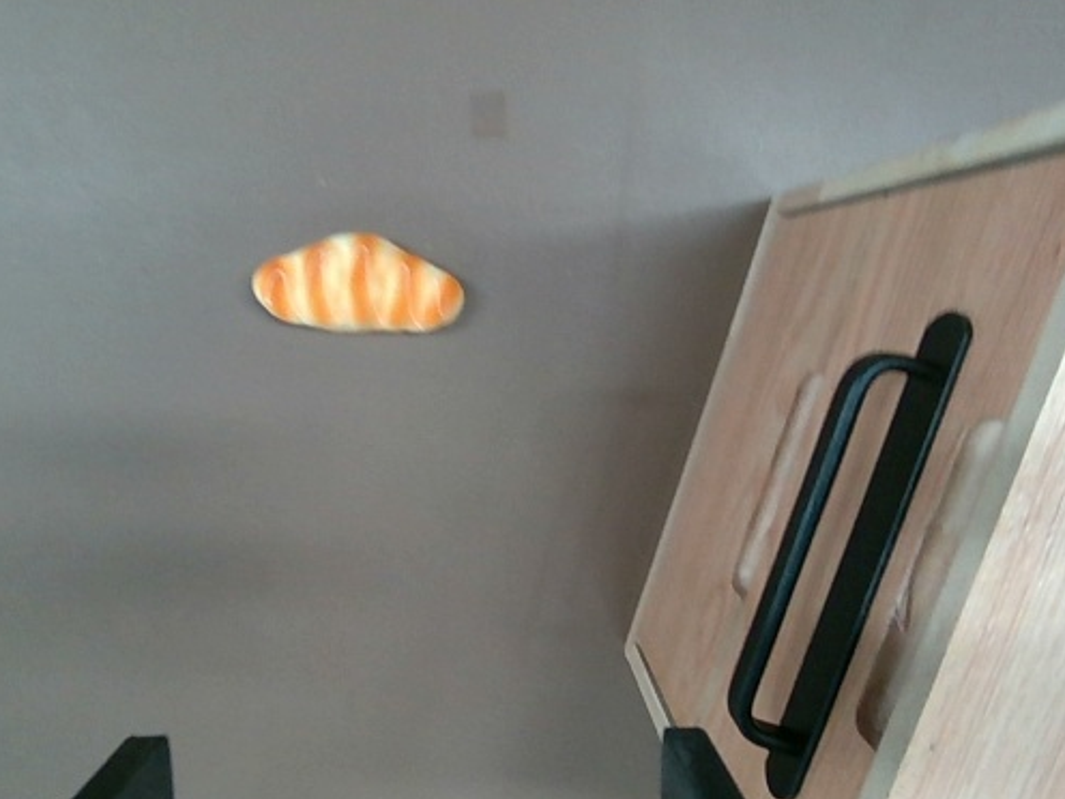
The real-world length of the orange-striped bread roll comes to approximately 13 cm.
The width across the orange-striped bread roll works out to 6 cm.
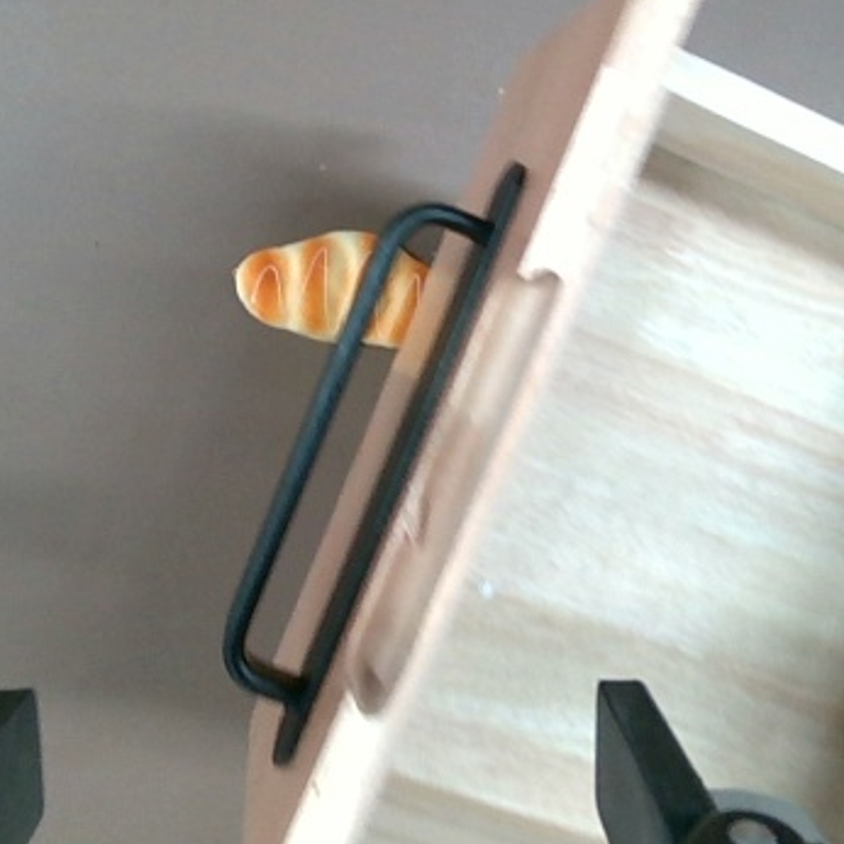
The real-world length of the black handle comes to approximately 16 cm.
The width across the black handle works out to 4 cm.
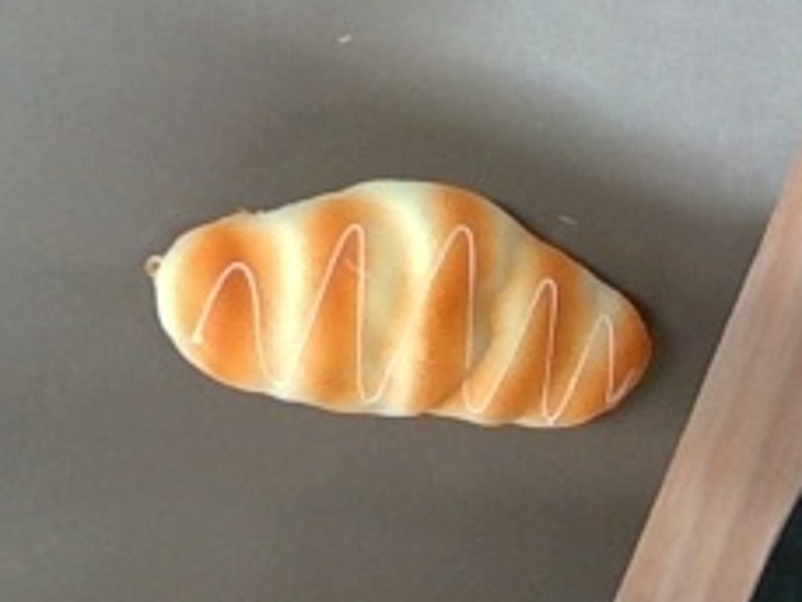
The real-world length of the small orange-striped bread roll comes to approximately 13 cm.
The width across the small orange-striped bread roll works out to 6 cm.
